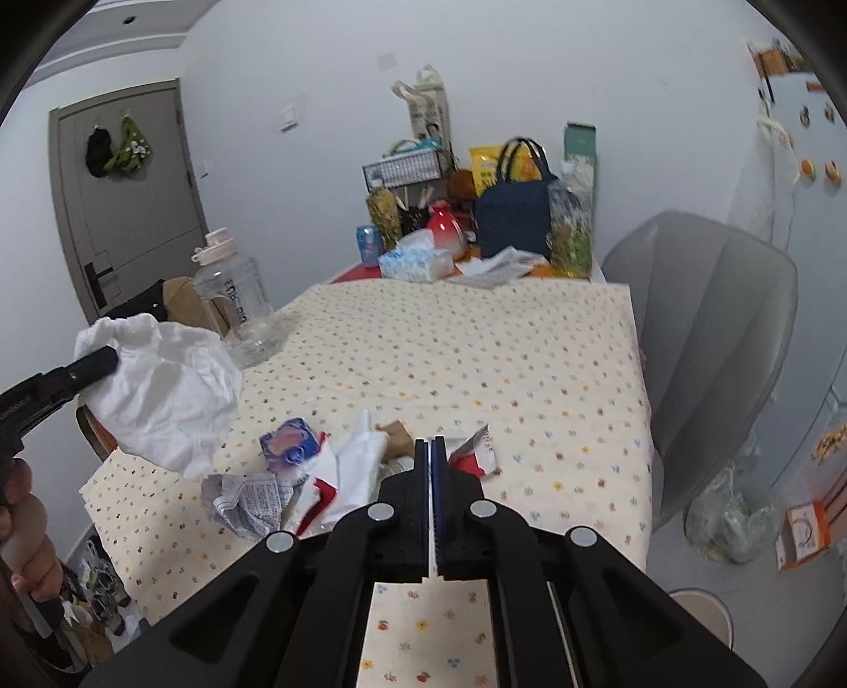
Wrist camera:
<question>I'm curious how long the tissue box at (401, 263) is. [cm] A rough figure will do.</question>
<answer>Roughly 16 centimeters.</answer>
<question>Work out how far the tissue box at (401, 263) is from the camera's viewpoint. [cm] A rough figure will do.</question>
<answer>Roughly 65 centimeters.</answer>
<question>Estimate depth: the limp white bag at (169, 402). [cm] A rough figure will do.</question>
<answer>Roughly 18 centimeters.</answer>
